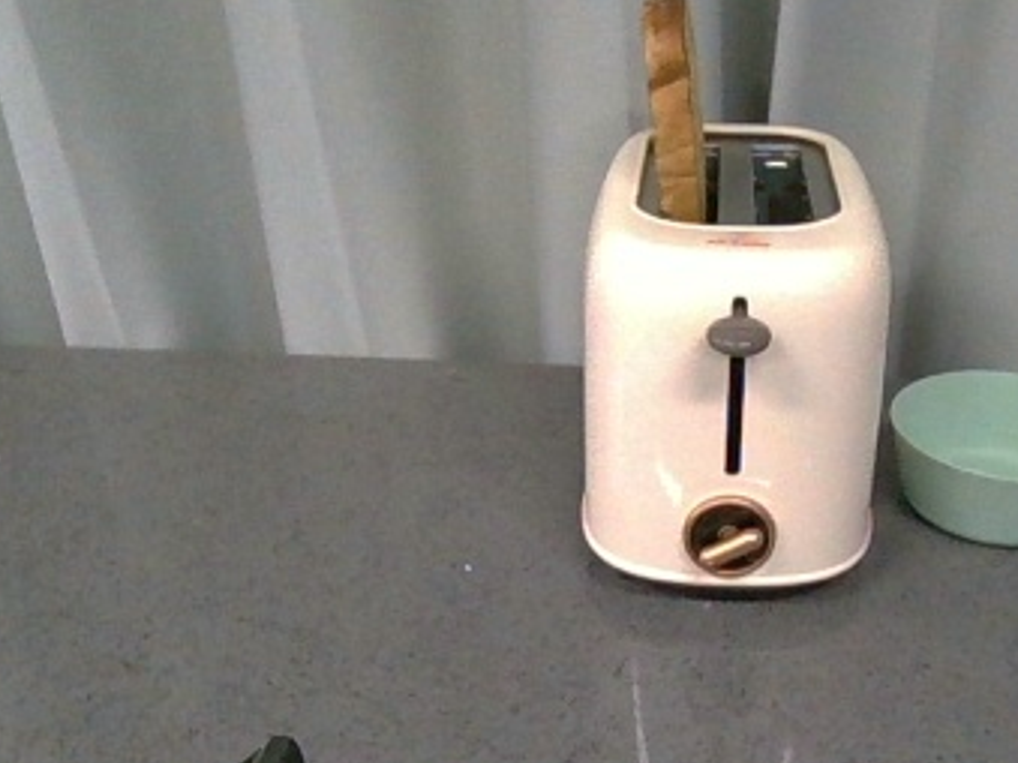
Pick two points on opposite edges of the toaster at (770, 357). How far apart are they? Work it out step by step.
Physical size ≈ 12.2 cm
Opposite edges: (585, 355), (883, 359)
Apparent size = √((883 − 585)² + (359 − 355)²) = 298 px
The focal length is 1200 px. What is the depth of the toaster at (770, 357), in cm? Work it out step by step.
Depth = focal length × physical size ÷ apparent size = 1200 × 12.2 ÷ 298 = 49.1 cm
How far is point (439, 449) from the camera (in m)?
0.677
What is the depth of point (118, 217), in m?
0.723
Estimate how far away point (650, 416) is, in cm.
49.2
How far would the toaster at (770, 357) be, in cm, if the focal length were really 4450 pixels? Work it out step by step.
Depth = focal length × physical size ÷ apparent size = 4450 × 12.2 ÷ 298 = 182.2 cm
